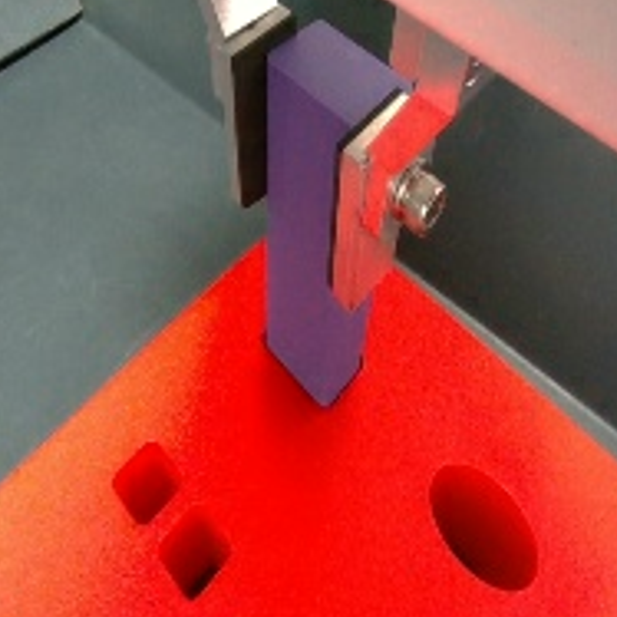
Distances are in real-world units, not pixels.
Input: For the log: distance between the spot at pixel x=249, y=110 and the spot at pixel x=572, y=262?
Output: roughly 16.6 cm
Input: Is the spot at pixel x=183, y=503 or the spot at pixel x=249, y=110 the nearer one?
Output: the spot at pixel x=249, y=110
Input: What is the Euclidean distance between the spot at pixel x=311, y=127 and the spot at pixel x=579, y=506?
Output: roughly 14.4 cm
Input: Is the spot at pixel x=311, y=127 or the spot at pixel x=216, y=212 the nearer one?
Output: the spot at pixel x=311, y=127
